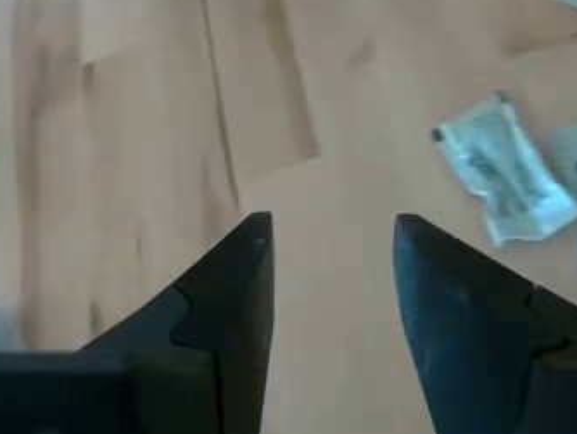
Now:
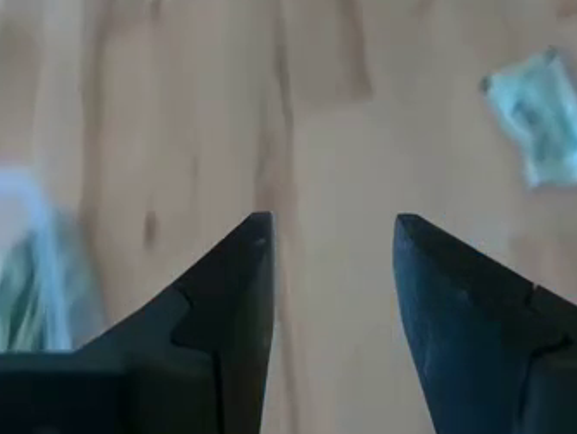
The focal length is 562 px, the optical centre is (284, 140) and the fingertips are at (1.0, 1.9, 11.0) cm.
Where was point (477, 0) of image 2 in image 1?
[419, 44]
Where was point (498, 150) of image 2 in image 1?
[457, 207]
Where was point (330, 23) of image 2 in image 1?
[270, 78]
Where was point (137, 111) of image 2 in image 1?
[74, 189]
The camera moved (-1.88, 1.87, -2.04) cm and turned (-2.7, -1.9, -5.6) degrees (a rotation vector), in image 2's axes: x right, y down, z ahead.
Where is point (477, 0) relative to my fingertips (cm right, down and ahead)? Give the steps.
In image 1: (419, 44)
Lens distortion: small
With the camera's turn undone = (419, 44) rotated by (2.7, 1.9, 5.6) degrees = (450, 30)
Disparity in y = 30 − 0 = 30 px
Pixels from centre = 30 − 140 = -110 px
Depth = (focal length × move down − pixels from centre × move ahead) ÷ disparity = (562 × 1.87 − (-110) × (-2.04)) ÷ 30 = (1050.94 − 224.4) ÷ 30 = 826.54 ÷ 30 = 27.6 cm
Right of the camera = (x − centre x) × depth ÷ focal length = (477 − 284) × 27.6 ÷ 562 = 9.5 cm
Down from the camera = (y − centre y) × depth ÷ focal length = (0 − 140) × 27.6 ÷ 562 = -6.9 cm
From the fingertips = (right, down, depth) − fingertips = (9.5, -6.9, 27.6) − (1.0, 1.9, 11.0) = (8.5, -8.8, 16.6) cm
Would the fingertips close on that exact spot? no
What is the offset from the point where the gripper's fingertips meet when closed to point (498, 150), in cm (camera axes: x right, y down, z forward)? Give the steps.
In image 1: (457, 207)
Lens distortion: small
With the camera's turn undone = (457, 207) rotated by (2.7, 1.9, 5.6) degrees = (470, 198)
Disparity in y = 198 − 150 = 48 px
Pixels from centre = 198 − 140 = 58 px
Depth = (focal length × move down − pixels from centre × move ahead) ÷ disparity = (562 × 1.87 − 58 × (-2.04)) ÷ 48 = (1050.94 − (-118.32)) ÷ 48 = 1169.26 ÷ 48 = 24.4 cm
Right of the camera = (x − centre x) × depth ÷ focal length = (498 − 284) × 24.4 ÷ 562 = 9.3 cm
Down from the camera = (y − centre y) × depth ÷ focal length = (150 − 140) × 24.4 ÷ 562 = 0.4 cm
From the fingertips = (right, down, depth) − fingertips = (9.3, 0.4, 24.4) − (1.0, 1.9, 11.0) = (8.3, -1.5, 13.4) cm
Would the fingertips close on that exact spot? no
